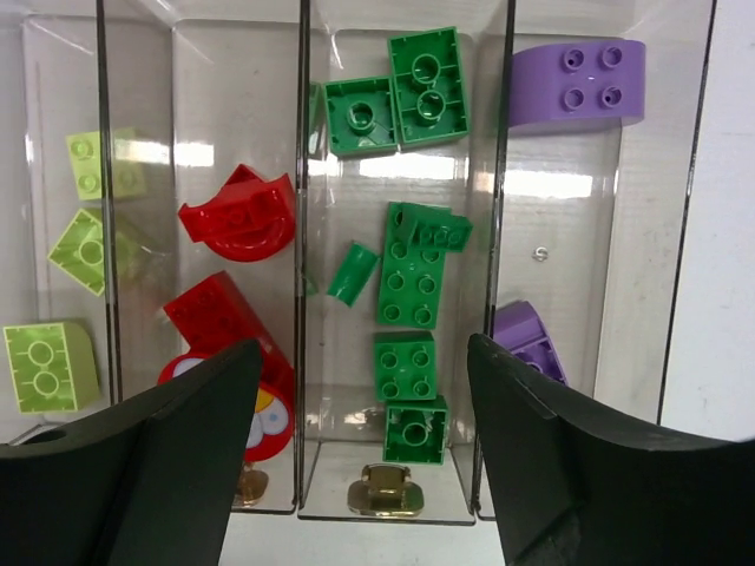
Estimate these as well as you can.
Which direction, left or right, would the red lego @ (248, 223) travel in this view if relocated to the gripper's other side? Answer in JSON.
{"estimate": "right"}
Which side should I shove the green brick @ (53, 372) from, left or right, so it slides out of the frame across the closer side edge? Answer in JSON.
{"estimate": "right"}
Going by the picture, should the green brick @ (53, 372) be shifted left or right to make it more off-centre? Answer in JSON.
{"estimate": "left"}
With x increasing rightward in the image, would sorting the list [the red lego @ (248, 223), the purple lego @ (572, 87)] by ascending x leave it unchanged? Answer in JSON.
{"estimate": "yes"}
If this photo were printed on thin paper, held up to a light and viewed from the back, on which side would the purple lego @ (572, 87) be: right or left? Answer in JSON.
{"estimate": "left"}
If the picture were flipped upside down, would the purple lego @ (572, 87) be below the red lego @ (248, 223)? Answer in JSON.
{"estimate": "yes"}
